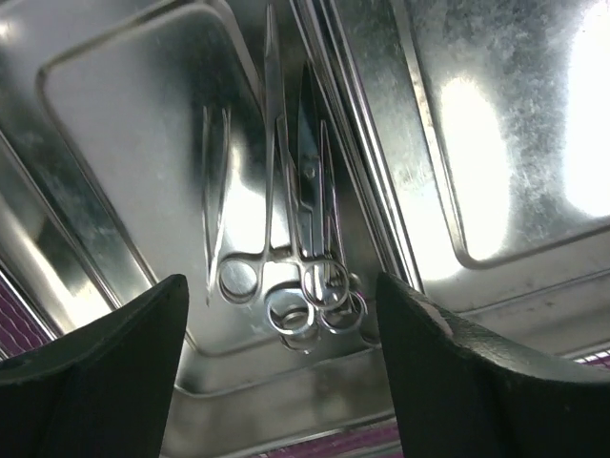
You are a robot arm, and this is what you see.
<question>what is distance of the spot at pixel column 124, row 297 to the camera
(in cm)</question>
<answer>21.7</answer>
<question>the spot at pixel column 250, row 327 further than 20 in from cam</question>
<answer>no</answer>
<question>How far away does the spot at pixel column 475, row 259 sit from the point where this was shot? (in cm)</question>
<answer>21.8</answer>
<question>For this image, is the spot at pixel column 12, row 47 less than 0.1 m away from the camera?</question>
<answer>no</answer>
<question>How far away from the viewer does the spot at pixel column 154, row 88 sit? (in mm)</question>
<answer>177</answer>
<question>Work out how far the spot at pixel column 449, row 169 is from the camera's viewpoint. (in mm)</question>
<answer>196</answer>
